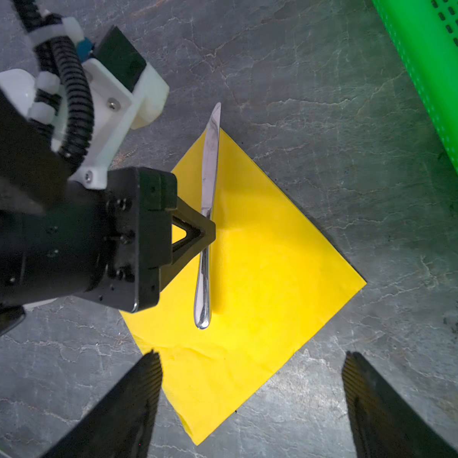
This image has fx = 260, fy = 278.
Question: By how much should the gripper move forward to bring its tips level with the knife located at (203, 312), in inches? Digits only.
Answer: 4.5

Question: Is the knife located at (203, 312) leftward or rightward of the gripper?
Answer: left

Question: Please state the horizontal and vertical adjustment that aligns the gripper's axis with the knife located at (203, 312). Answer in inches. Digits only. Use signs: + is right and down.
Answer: -1.7, 3.5

